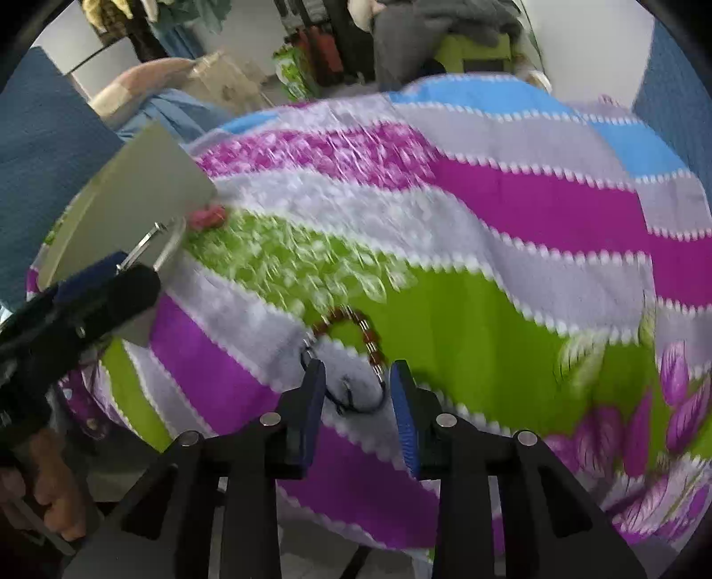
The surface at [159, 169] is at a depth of 18 cm.
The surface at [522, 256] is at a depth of 14 cm.
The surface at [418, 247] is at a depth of 16 cm.
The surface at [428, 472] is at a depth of 6 cm.
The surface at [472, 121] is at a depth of 18 cm.
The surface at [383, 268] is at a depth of 16 cm.
